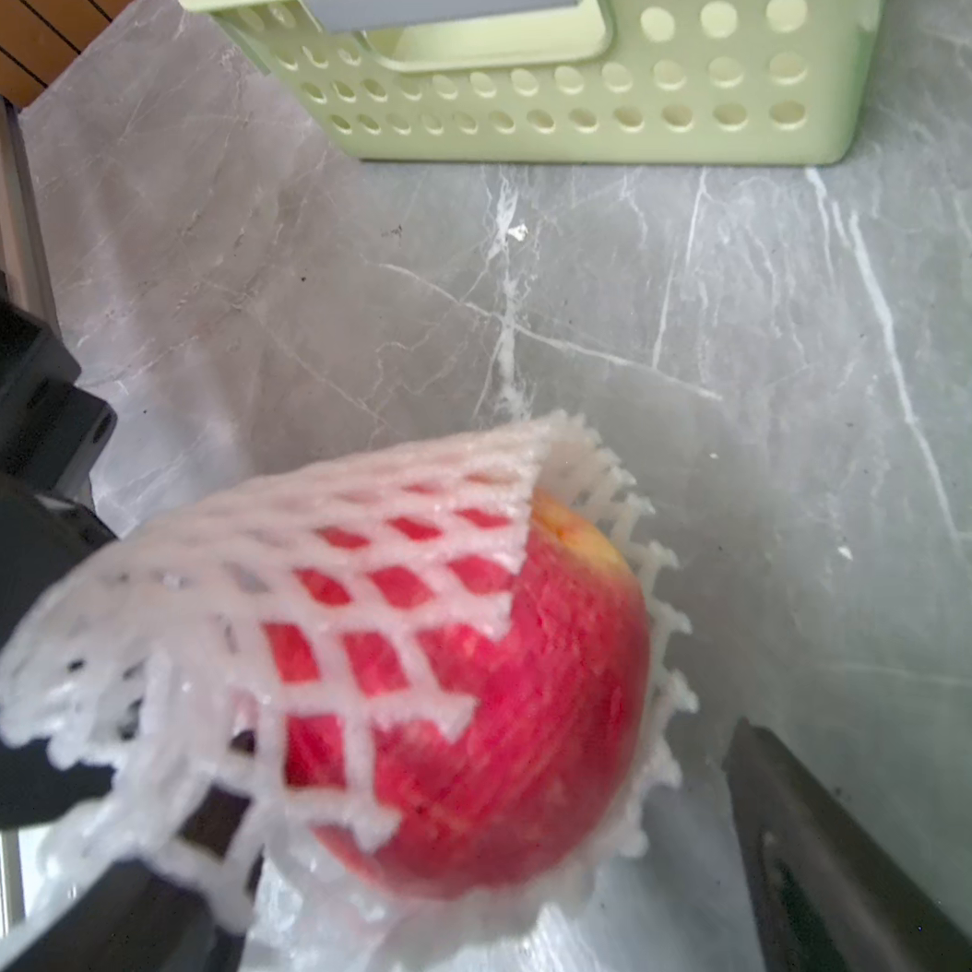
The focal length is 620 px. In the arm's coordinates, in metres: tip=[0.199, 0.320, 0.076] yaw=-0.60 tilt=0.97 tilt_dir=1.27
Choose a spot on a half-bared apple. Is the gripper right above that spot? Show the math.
Half-bared apple: pixel (527, 694)
Spot straight below the gripper: (506, 763)
Gap right in the picture ≈ 0.012 m
Gap up in the picture ≈ 0.008 m
Picture right, in the arm's axes = (cos(yaw), sin(yaw)) = (cos(-0.60), sin(-0.60)) = (0.825, -0.565)
Picture up, in the arm's axes = (-sin(yaw), cos(yaw)) = (0.565, 0.825)
Move = gap right × picture right + gap up × picture up = 0.012 × (0.825, -0.565) + 0.008 × (0.565, 0.825) = (0.014, 0.000) m
Goal = tip + move = (0.199, 0.320) + (0.014, 0.000) = (0.213, 0.320) m
Length of the move = √(0.014² + 0.000²) = 0.014 m
Lined up (within 0.02 m)? 0.014 < 0.02, so yes
